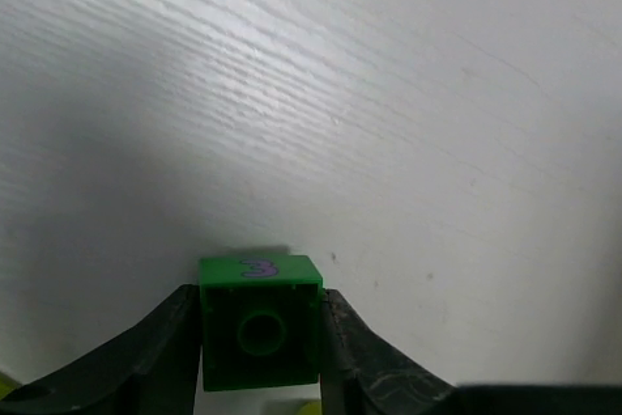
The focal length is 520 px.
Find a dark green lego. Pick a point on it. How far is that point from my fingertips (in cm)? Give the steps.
Where the fingertips would meet: pixel (260, 299), depth ≈ 14.9 cm
Dark green lego: pixel (260, 299), depth ≈ 13.4 cm
Forward = object depth - fingertip depth = 13.4 - 14.9 = -1.5 cm
Right of the fingertips ≈ 0.1 cm
Down from the fingertips ≈ -0.2 cm
Distance = sqrt(forward^2 + right^2 + down^2) = sqrt((-1.5)^2 + 0.1^2 + (-0.2)^2) = 1.5 cm
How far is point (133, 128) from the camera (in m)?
0.135
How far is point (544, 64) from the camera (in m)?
0.161
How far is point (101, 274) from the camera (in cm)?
14.4
